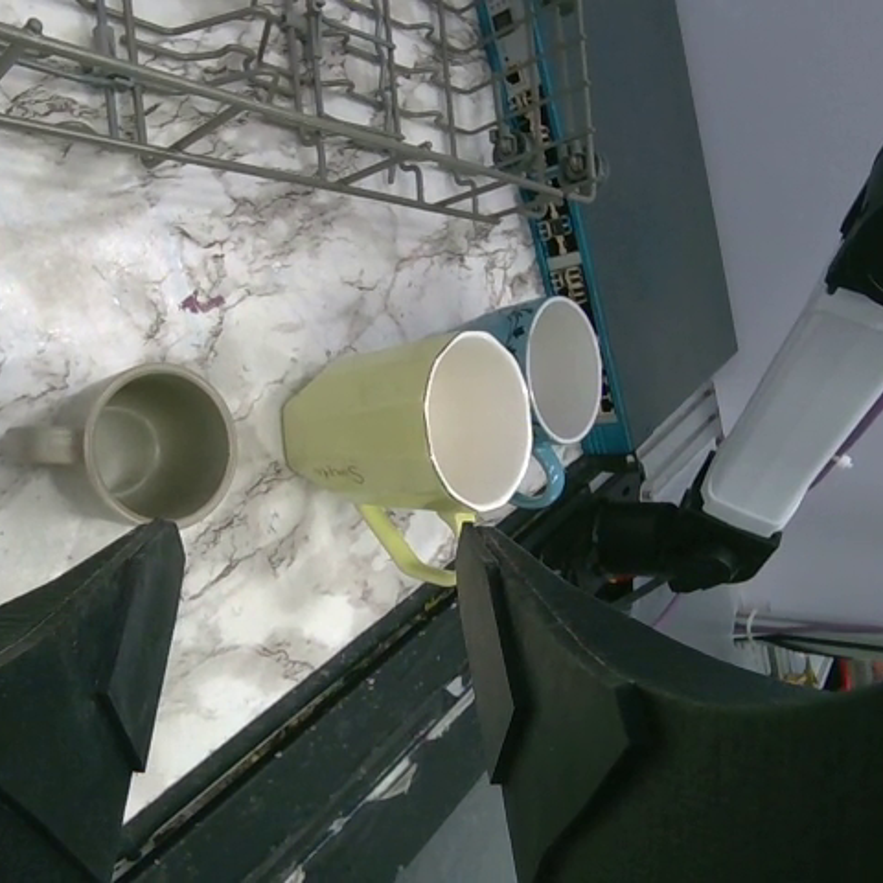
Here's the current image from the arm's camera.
Operator: Approaching the pale yellow mug seen at (420, 424) to sweep it apart from the grey-beige mug seen at (142, 446): come at it from the right or left, in camera terms?
Robot: left
Operator: To close the gap between the grey-beige mug seen at (142, 446) and the pale yellow mug seen at (420, 424) by moving only the grey-beige mug seen at (142, 446), which way should the arm slide it in the image, right or left?
Robot: right
